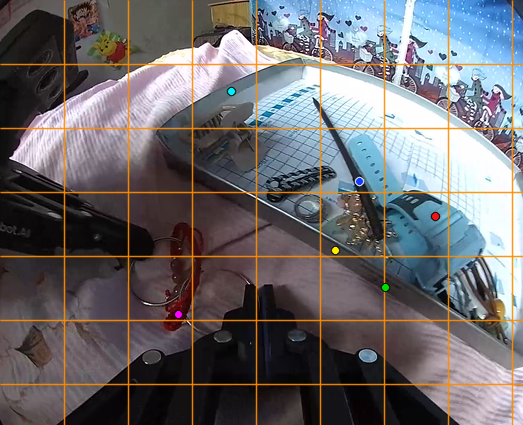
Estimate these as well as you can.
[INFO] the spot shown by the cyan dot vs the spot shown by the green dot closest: The spot shown by the green dot
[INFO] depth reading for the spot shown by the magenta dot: 0.09m
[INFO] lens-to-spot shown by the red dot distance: 0.08m
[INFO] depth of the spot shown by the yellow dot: 0.11m
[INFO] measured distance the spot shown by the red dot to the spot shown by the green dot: 0.04m
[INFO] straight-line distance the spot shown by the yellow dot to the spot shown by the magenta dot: 0.08m
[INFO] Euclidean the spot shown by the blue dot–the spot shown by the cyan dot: 0.16m
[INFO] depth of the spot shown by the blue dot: 0.14m
